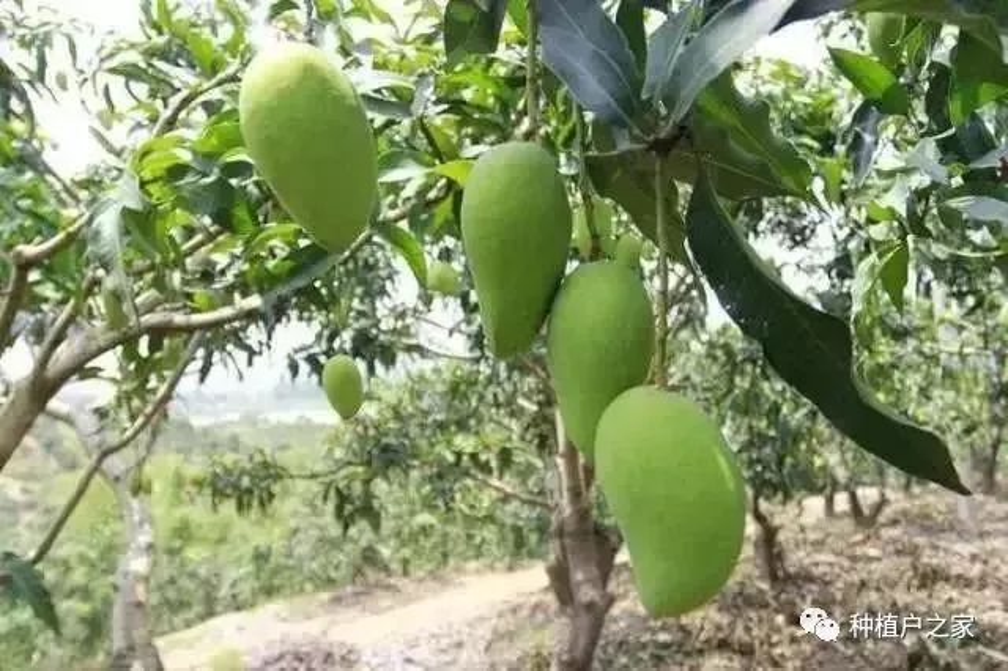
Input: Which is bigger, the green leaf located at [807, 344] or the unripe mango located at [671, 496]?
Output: green leaf
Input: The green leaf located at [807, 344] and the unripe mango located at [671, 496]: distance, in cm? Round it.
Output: 12
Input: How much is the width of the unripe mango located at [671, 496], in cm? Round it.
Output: 7
